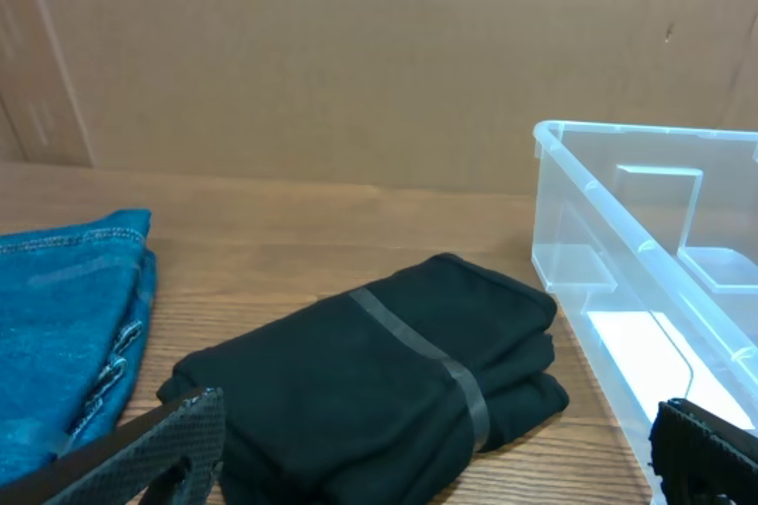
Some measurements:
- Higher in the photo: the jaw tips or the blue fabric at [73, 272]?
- the blue fabric at [73, 272]
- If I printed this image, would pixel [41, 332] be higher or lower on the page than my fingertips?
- higher
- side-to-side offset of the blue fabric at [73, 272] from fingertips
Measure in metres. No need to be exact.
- left: 0.27 m
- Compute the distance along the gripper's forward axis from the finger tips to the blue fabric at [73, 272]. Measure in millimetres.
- 216 mm
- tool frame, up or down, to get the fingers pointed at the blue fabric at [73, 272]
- down
